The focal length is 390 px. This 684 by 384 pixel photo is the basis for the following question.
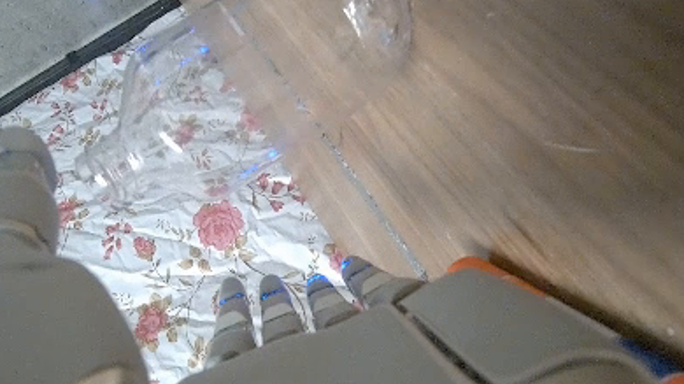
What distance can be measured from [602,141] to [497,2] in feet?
0.15

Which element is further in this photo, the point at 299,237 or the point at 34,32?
the point at 34,32

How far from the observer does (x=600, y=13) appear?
4.11 inches

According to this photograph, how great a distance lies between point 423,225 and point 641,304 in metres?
0.12

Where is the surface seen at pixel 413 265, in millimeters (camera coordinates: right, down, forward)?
(51, 52, 307)

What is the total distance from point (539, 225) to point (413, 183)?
0.09 metres

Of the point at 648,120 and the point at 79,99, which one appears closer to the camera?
the point at 648,120

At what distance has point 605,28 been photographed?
4.14 inches

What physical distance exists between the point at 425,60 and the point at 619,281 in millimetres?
96

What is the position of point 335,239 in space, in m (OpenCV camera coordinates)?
(-0.012, 0.062, 0.554)

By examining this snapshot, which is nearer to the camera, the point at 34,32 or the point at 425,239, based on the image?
the point at 425,239

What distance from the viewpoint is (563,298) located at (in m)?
0.17

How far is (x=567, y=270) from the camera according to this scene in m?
0.16

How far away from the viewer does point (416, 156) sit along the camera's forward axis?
8.52 inches

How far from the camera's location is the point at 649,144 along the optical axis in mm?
108

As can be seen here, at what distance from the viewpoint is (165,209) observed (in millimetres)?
625

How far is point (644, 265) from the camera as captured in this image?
12.5 cm
